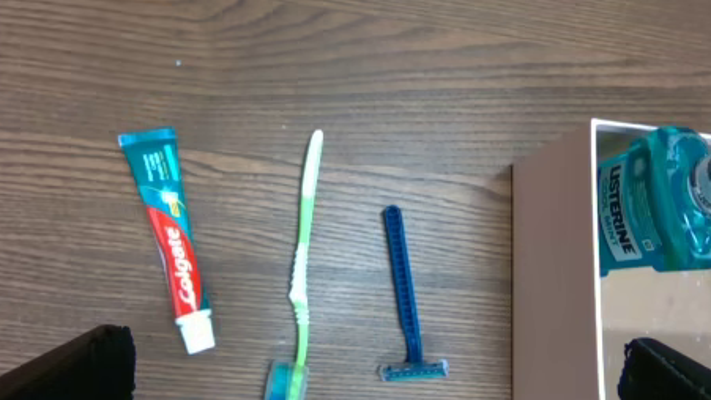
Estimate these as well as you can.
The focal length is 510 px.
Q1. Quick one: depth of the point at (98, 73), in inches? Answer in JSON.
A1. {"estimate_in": 13.6}

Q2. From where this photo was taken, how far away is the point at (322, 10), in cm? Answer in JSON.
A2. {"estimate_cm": 38.1}

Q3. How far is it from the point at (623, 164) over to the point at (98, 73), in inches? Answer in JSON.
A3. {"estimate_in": 13.3}

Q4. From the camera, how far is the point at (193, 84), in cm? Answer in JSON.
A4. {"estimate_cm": 35.5}

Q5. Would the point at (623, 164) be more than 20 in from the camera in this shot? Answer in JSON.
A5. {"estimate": false}

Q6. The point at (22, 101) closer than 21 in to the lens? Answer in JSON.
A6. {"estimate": true}

